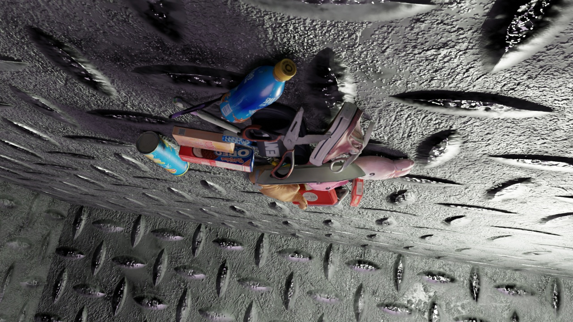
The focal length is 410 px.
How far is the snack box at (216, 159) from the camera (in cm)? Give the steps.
Edges: (179, 149), (254, 161)
True span across the view ≈ 21.5 cm
Span in pixels = sqrt((254 - 179)^2 + (161 - 149)^2) = 76 px
Distance from the camera = focal length * true span / span in pixels = 410 * 21.5 / 76 = 116.0 cm
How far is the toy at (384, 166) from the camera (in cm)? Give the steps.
Edges: (354, 163), (414, 163)
True span across the view ≈ 15.3 cm
Span in pixels = 414 - 354 = 60 px
Distance from the camera = focal length * true span / span in pixels = 410 * 15.3 / 60 = 104.5 cm
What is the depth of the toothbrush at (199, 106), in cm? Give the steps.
Edges: (168, 117), (221, 99)
True span across the view ≈ 11.9 cm
Span in pixels = sqrt((221 - 168)^2 + (117 - 99)^2) = 56 px
Distance from the camera = focal length * true span / span in pixels = 410 * 11.9 / 56 = 87.1 cm
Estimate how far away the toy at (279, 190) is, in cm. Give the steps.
Edges: (253, 168), (306, 208)
True span across the view ≈ 21.1 cm
Span in pixels = sqrt((306 - 253)^2 + (208 - 168)^2) = 66 px
Distance from the camera = focal length * true span / span in pixels = 410 * 21.1 / 66 = 131.1 cm
